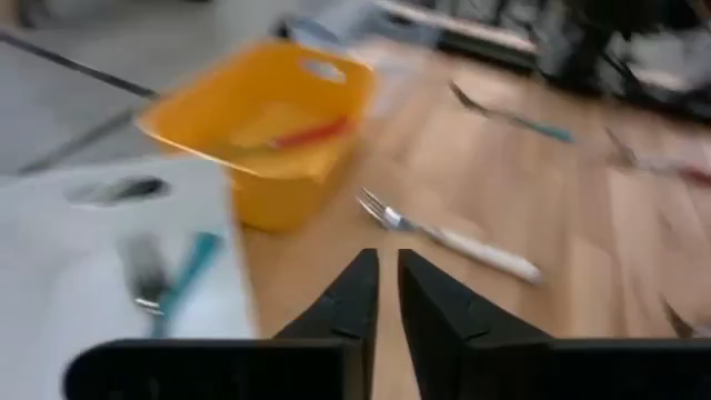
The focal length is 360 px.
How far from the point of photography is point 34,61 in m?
2.090

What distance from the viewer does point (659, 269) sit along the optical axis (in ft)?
1.080

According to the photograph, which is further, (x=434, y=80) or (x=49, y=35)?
(x=49, y=35)

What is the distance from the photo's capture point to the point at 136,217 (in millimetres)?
239

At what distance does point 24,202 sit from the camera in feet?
0.684

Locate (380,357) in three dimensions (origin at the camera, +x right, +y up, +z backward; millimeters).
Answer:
(16, -106, -247)

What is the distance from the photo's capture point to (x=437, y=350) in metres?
0.070

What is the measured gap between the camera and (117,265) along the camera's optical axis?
0.860 ft

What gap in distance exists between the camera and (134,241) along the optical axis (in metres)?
0.252

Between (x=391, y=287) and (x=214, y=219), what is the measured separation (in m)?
0.142

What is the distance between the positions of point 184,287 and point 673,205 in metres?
0.499

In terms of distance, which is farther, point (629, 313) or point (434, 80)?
point (434, 80)

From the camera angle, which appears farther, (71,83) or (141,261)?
(71,83)

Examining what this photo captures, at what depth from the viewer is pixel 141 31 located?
2.509 metres

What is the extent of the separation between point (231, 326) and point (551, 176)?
36.9cm

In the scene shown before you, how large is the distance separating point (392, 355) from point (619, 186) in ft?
1.135

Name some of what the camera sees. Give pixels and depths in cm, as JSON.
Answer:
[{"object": "blue-handled fork", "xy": [193, 267], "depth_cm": 24.3}]

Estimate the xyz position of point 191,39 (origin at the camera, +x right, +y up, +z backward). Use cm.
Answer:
(-116.2, 114.3, -249.7)
